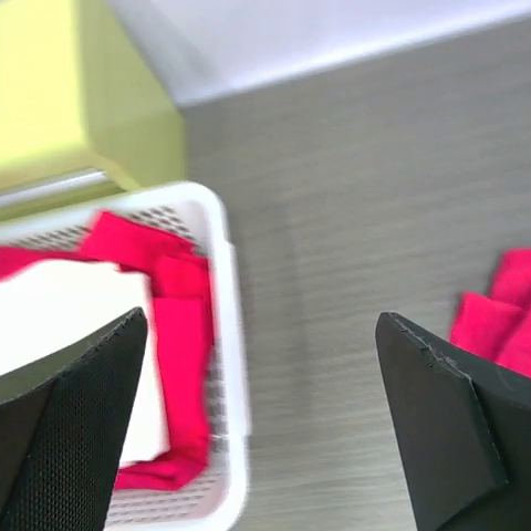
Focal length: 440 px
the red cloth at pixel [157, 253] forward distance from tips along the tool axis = 181mm
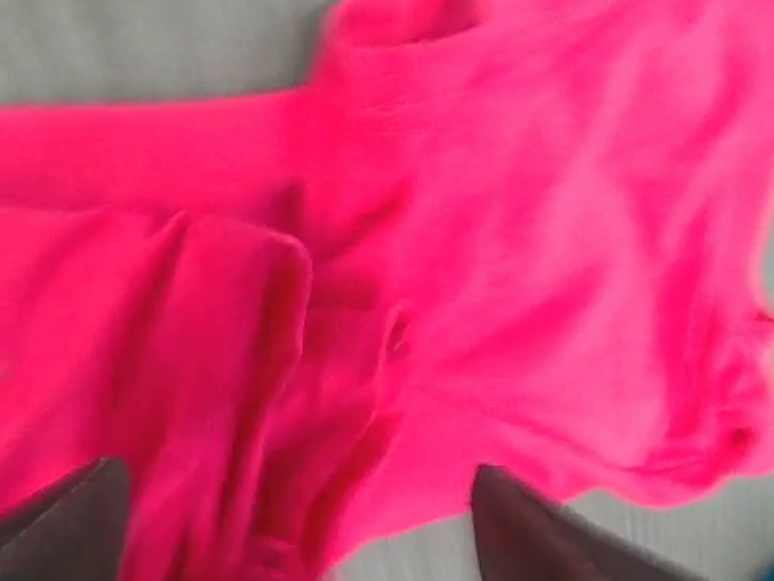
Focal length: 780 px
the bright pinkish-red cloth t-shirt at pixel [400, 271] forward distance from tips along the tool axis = 77mm
